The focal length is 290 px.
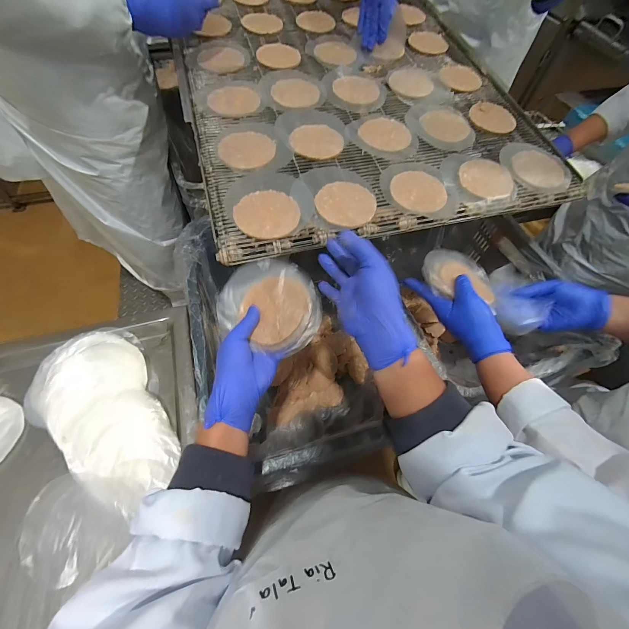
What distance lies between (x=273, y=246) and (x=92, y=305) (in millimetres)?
1637

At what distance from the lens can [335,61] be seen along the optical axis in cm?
59.8

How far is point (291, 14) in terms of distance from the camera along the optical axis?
2.287 ft

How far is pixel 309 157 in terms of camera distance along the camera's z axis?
46.9 cm

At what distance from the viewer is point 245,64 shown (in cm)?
57.4

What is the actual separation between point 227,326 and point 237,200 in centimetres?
17.5

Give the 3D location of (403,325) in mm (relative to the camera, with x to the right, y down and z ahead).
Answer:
(89, 11, 293)

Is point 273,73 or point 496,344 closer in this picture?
point 496,344

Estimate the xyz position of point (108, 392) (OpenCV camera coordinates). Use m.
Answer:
(-0.307, 0.116, 0.439)

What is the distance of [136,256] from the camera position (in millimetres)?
858

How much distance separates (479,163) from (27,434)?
0.824m

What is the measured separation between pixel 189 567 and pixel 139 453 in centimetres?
23.0

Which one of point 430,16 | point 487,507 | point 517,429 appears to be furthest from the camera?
point 430,16

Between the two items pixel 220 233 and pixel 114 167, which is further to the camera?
pixel 114 167

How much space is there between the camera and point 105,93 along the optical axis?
0.547 meters

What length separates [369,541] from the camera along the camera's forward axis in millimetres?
211

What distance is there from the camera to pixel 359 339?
309 mm

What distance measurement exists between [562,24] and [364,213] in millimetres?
1972

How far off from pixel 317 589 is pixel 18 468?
0.492 meters

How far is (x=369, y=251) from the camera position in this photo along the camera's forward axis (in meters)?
0.304

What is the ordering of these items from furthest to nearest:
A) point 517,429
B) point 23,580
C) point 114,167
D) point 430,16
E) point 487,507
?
1. point 430,16
2. point 114,167
3. point 23,580
4. point 517,429
5. point 487,507

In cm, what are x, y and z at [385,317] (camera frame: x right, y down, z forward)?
(7.0, 0.3, 28.8)

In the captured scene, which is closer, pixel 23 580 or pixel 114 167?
pixel 23 580
